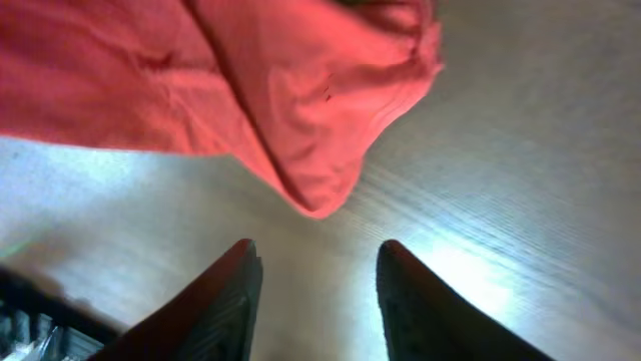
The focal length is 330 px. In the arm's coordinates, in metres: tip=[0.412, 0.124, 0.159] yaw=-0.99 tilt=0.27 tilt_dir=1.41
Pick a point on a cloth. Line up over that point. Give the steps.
Cloth: pixel (272, 81)
Spot straight below the gripper: (363, 171)
Gap right in the picture ≈ -0.068 m
Gap up in the picture ≈ 0.068 m
Picture right, in the arm's axes = (cos(yaw), sin(yaw)) = (cos(-0.99), sin(-0.99)) = (0.549, -0.836)
Picture up, in the arm's axes = (-sin(yaw), cos(yaw)) = (0.836, 0.549)
Move = gap right × picture right + gap up × picture up = -0.068 × (0.549, -0.836) + 0.068 × (0.836, 0.549) = (0.020, 0.094) m
Goal = tip + move = (0.412, 0.124) + (0.020, 0.094) = (0.432, 0.218) m
Length of the move = √(0.020² + 0.094²) = 0.096 m
Lined up already (within 0.02 m)? 0.096 ≥ 0.02, so no
